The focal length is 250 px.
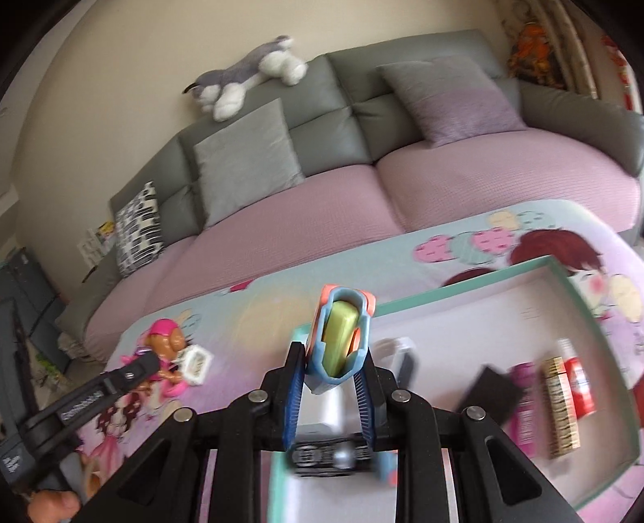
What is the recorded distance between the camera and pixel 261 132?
795 millimetres

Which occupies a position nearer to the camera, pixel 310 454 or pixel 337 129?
pixel 310 454

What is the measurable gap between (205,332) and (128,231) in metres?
0.98

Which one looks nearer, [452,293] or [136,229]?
[452,293]

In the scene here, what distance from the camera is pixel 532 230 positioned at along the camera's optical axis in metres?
0.25

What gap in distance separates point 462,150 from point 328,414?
0.67m

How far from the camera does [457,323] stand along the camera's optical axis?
0.689 ft

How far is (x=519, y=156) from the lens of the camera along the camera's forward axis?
419mm

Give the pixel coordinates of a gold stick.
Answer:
(558, 407)

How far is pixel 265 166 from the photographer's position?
78.6 centimetres

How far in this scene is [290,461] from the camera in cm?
15.7

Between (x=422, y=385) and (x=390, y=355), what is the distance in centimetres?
4.2

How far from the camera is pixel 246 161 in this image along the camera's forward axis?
0.79 m

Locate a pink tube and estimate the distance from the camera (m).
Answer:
(524,403), 0.117 m

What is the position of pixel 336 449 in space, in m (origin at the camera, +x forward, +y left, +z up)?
(0.144, -0.010, -0.135)

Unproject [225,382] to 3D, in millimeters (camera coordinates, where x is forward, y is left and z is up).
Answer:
(272, 123, -150)

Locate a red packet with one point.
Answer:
(579, 386)

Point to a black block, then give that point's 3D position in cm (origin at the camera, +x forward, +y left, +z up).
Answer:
(493, 393), at (12.3, -11.8, -8.7)

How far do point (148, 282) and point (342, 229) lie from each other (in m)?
0.80

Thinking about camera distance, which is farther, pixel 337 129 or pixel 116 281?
pixel 116 281

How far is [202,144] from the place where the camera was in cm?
87.0

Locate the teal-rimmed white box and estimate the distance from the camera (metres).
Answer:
(524,315), 0.179 metres
